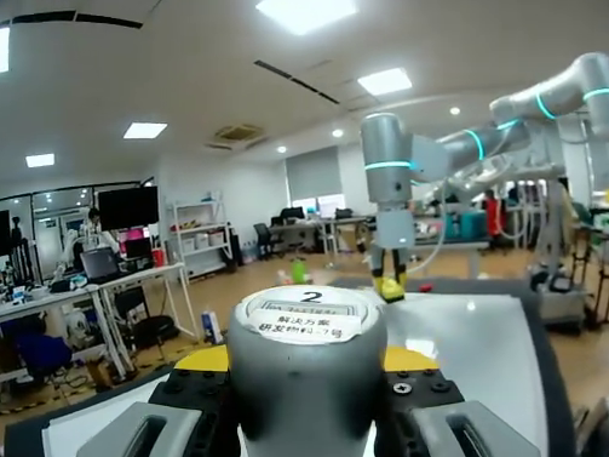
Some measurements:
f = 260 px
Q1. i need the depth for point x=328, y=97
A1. Approx. 333 centimeters.

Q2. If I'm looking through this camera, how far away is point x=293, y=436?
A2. Approx. 6 centimeters.

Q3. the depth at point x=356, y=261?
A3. Approx. 457 centimeters.

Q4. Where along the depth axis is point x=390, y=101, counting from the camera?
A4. Approx. 352 centimeters.

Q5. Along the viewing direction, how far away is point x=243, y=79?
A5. Approx. 257 centimeters.

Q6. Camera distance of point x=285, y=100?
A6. Approx. 328 centimeters.

